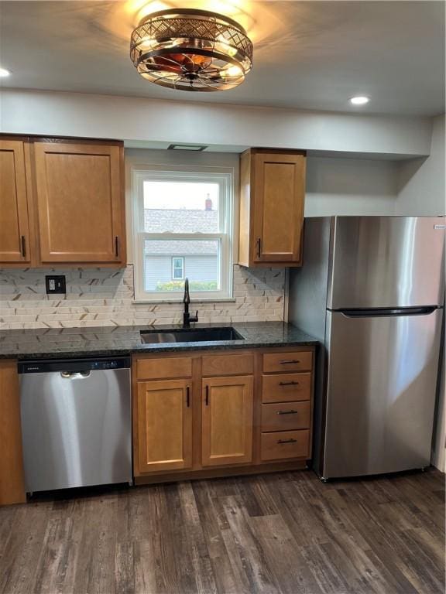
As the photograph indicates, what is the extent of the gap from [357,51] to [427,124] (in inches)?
55.2

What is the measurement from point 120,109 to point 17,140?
63cm

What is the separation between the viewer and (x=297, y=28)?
1.68m

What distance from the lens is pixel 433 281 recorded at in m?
2.69

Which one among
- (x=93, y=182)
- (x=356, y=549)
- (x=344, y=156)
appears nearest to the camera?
(x=356, y=549)

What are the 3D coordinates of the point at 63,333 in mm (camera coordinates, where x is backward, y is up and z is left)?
(-2842, -245, 1060)

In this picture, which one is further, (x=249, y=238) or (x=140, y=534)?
(x=249, y=238)

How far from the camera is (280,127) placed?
2.81m

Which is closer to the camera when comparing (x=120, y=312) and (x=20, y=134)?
(x=20, y=134)

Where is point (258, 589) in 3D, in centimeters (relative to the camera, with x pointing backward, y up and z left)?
(-193, -132, -16)

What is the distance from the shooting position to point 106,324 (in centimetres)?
307

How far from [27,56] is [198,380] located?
1.93 meters

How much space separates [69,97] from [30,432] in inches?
77.4

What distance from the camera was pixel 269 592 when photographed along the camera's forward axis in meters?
1.91

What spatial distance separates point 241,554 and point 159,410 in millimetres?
912

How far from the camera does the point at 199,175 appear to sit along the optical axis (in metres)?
3.13

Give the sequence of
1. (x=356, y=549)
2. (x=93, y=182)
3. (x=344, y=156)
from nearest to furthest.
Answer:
1. (x=356, y=549)
2. (x=93, y=182)
3. (x=344, y=156)

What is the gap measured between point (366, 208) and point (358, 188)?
0.58 feet

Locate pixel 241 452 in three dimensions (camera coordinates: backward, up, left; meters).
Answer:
(-2.79, -1.02, -0.12)

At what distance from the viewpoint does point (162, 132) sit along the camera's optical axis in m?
2.65

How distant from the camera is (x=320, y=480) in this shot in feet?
9.19

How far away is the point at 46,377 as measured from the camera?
2.43 metres

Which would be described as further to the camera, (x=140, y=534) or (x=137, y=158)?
(x=137, y=158)
